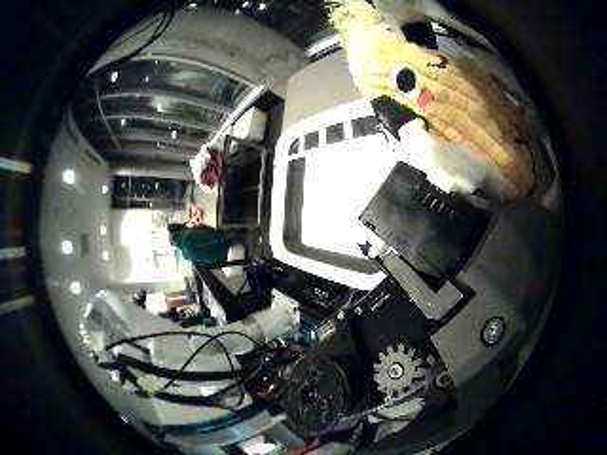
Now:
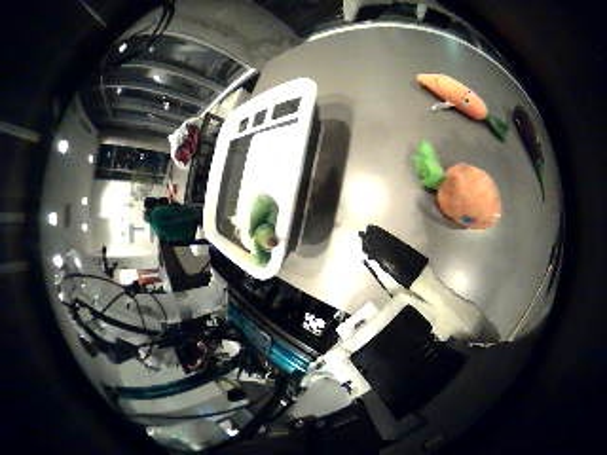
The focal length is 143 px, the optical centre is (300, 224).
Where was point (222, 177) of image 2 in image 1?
[286, 195]
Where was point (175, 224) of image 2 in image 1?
[208, 247]
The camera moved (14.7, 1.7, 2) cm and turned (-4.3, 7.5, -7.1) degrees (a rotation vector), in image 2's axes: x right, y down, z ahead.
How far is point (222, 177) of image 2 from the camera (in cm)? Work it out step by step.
In image 1: (286, 195)
Lens distortion: too large to triangulate
Estimated depth ≈ 37.8 cm
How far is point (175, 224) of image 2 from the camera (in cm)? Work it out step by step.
In image 1: (208, 247)
Lens distortion: too large to triangulate
Estimated depth ≈ 153.4 cm
